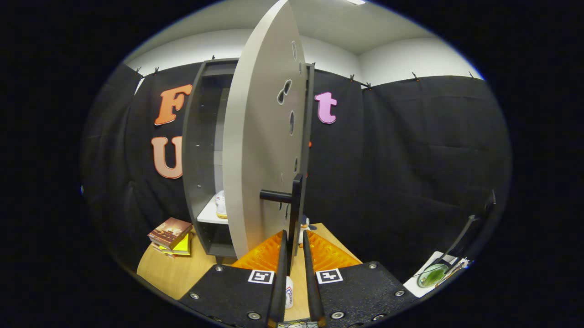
Is the grey shoe cabinet at pixel [200, 150] more than 96 cm from where the picture was taken? Reply YES or NO.
NO

Estimate how far the white shoe at pixel [221, 203] lies from the grey shoe cabinet at pixel [200, 150] in the physical scene. Answer in cm. Digits only.
23.4

Which object lies further away from the lens, the white shelf at pixel [207, 215] or the point at [332, 206]?
point at [332, 206]

